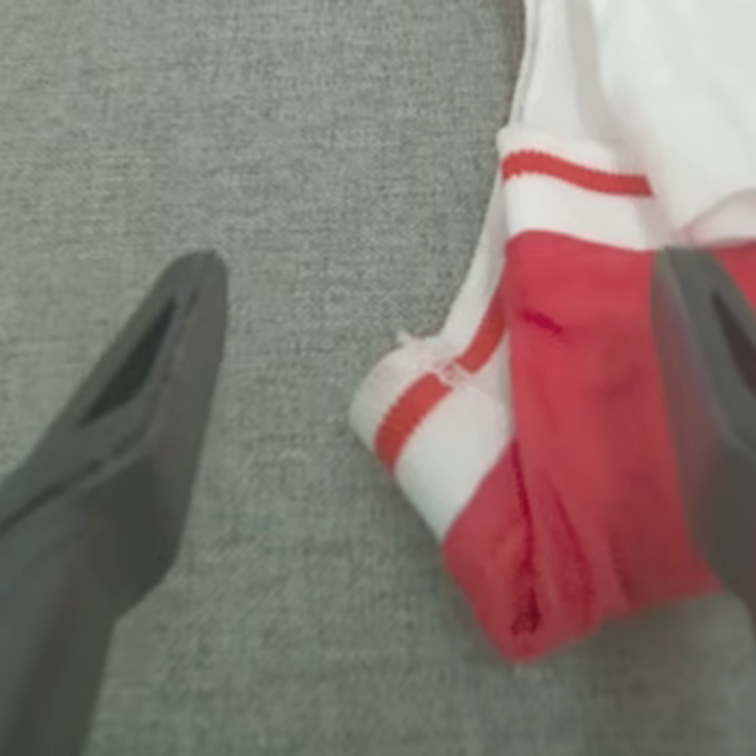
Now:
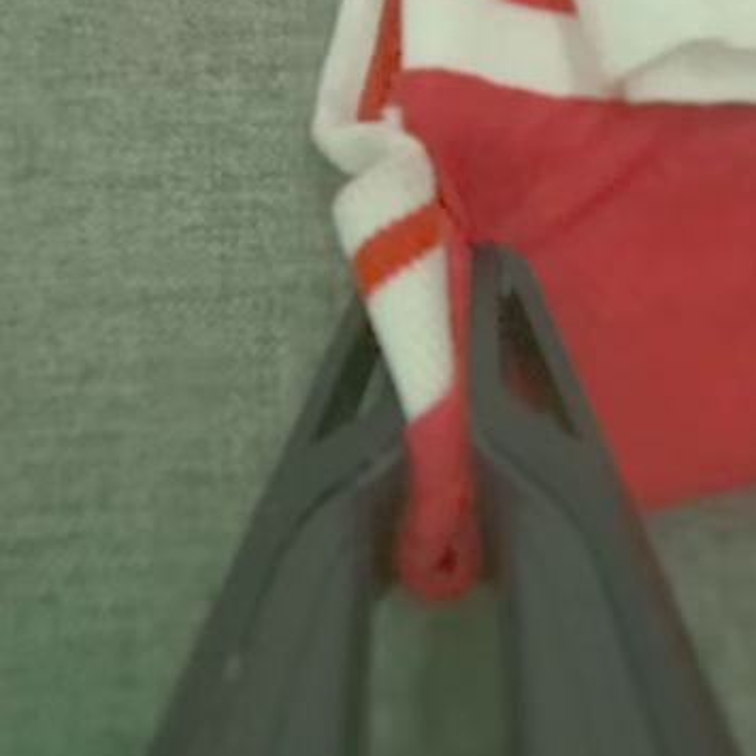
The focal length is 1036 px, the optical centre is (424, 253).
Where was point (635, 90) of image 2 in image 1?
moved
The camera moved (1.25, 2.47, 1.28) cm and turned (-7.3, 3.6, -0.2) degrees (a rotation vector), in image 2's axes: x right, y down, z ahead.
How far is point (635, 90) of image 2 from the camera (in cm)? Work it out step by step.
In image 1: it moved, so can't triangulate
Depth by eye ≈ 11.9 cm
